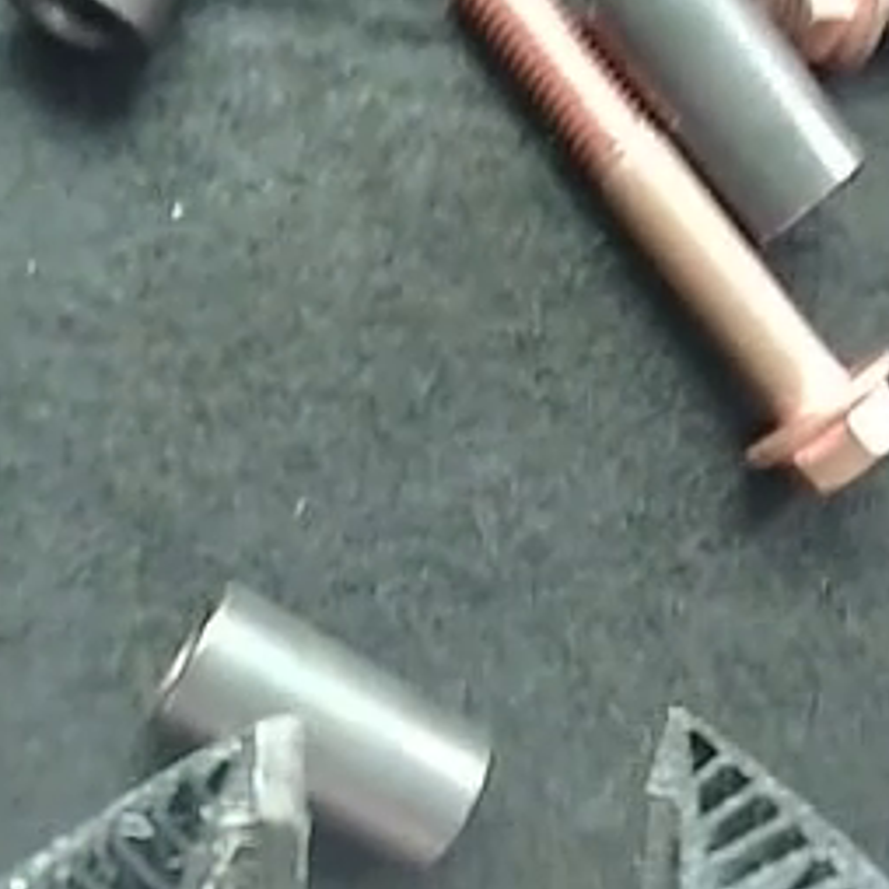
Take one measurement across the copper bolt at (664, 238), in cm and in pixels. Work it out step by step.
True span ≈ 7.0 cm
Edge pixels: (459, 13), (869, 463)
Apparent span = sqrt((869 - 459)^2 + (463 - 13)^2) = 609 px
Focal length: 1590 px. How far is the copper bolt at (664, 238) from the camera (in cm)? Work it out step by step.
Depth = focal length * true span / apparent span = 1590 * 7.0 / 609 = 18.3 cm
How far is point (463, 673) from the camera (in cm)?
18.2
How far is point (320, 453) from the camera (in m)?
0.179
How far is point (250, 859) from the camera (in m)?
0.115
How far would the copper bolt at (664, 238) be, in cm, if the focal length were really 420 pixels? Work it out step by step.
Depth = focal length * true span / apparent span = 420 * 7.0 / 609 = 4.8 cm
